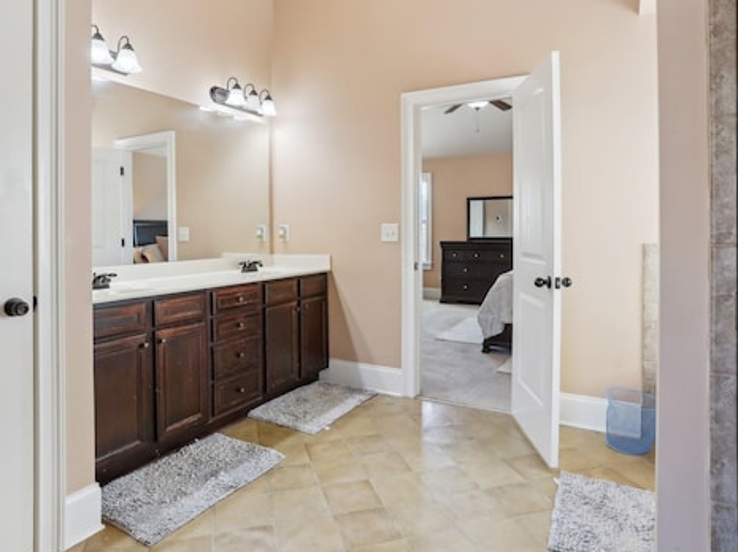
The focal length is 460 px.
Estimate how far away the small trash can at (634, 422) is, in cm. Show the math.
Edge pixels: (630, 389), (631, 455)
Actual size ≈ 35.5 cm
Size in pixels = √((631 - 630)² + (455 - 389)²) = 66 px
Distance from the camera = focal length · actual size / size in pixels = 460 · 35.5 / 66 = 247.4 cm
